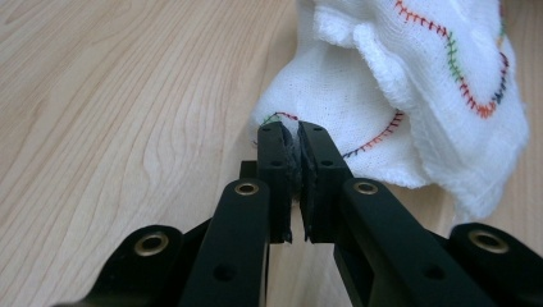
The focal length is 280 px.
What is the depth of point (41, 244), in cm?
11.8
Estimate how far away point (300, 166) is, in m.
0.099
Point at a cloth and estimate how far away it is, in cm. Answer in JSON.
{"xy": [396, 77], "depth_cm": 8.9}
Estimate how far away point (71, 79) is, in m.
0.156
